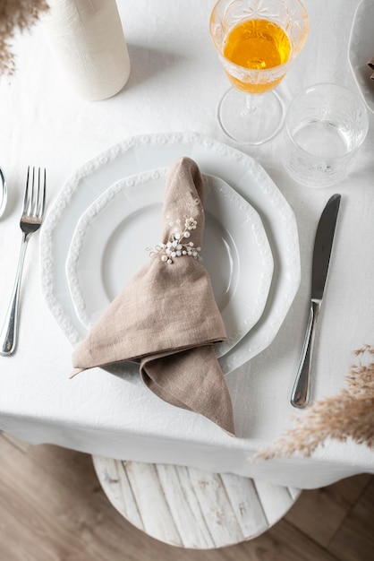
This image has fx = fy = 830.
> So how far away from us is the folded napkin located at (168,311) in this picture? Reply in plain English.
Seen from the camera, the folded napkin located at (168,311) lies at a depth of 0.782 metres.
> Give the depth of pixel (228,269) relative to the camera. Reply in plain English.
The distance between the lens and pixel (228,269) is 0.843 metres.
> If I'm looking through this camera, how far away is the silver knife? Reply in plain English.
The distance between the camera and the silver knife comes out to 0.841 metres.
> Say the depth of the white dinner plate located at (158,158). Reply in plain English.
The z-distance from the camera to the white dinner plate located at (158,158) is 0.870 metres.
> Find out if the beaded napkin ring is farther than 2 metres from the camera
no
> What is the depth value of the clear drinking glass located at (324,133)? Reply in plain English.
The clear drinking glass located at (324,133) appears at a camera distance of 0.898 metres.
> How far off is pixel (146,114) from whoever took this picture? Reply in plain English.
Relative to the camera, pixel (146,114) sits at a depth of 0.914 metres.
